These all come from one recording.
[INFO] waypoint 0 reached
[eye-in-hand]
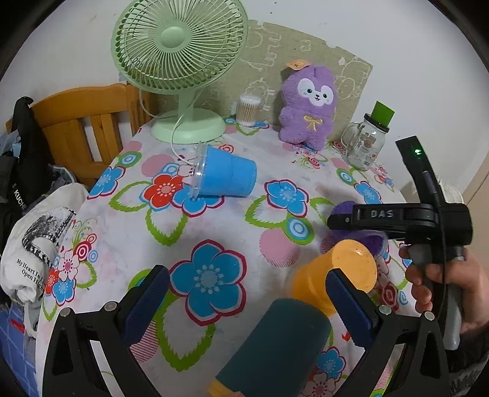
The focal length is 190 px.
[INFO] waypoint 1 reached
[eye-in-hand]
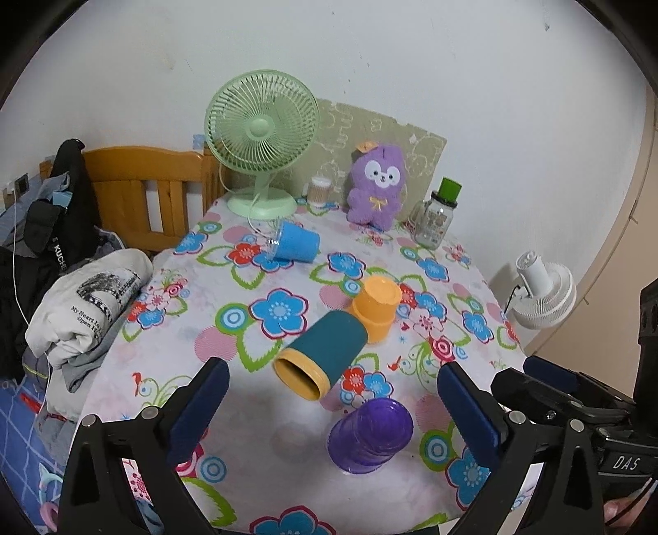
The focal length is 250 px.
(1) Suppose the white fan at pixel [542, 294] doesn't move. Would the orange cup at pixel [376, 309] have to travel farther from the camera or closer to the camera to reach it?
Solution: Farther.
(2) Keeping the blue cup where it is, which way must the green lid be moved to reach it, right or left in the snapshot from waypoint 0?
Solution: Left.
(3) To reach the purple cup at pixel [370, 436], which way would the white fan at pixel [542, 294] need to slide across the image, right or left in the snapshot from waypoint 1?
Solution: Left.
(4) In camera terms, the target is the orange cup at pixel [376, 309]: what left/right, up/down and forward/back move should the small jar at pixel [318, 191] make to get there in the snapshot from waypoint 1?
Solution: 8.8 cm to the right, 27.4 cm down, 32.0 cm back.
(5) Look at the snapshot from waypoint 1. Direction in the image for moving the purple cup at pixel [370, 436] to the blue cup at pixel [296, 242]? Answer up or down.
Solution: Up.
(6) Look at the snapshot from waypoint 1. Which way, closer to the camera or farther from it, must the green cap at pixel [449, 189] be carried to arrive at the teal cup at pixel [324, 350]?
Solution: Closer.
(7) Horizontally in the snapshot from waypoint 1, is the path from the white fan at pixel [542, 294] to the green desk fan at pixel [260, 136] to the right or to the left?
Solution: Left.
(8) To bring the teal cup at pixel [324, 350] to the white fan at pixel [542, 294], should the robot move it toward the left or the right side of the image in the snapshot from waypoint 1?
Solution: Right.
